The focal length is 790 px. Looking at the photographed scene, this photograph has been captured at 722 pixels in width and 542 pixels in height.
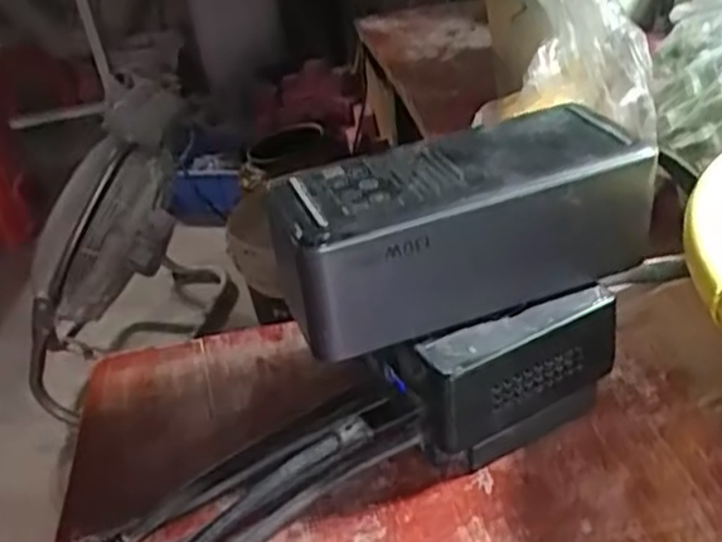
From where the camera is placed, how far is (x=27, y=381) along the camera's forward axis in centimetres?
146.5

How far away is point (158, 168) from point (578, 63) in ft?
4.06

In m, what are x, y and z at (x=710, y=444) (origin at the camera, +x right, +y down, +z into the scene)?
(0.126, 0.063, 0.285)

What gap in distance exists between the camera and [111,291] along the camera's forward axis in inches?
64.64

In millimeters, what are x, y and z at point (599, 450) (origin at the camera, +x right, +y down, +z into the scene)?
(86, 65, 287)

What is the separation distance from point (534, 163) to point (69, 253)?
4.165 feet

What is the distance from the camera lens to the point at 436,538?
263 millimetres

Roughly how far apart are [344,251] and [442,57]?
593 mm

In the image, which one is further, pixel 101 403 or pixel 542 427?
pixel 101 403

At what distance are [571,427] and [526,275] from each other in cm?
6.5

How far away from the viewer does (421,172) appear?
0.27 meters

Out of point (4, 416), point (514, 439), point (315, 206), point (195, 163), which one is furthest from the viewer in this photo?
point (195, 163)

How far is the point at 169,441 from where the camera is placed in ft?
1.04

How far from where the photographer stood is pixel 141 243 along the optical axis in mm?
1517

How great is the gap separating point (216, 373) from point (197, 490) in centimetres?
6.8

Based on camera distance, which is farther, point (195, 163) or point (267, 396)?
point (195, 163)

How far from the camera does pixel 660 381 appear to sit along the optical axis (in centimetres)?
31.3

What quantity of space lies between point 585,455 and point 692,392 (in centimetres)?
5.5

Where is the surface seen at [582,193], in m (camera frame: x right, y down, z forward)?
(0.073, -0.026, 0.261)

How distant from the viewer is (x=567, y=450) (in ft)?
0.95

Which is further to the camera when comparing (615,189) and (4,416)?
(4,416)

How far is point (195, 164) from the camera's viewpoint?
2.19 metres

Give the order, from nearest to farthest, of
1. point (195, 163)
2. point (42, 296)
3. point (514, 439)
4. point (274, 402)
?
point (514, 439) → point (274, 402) → point (42, 296) → point (195, 163)
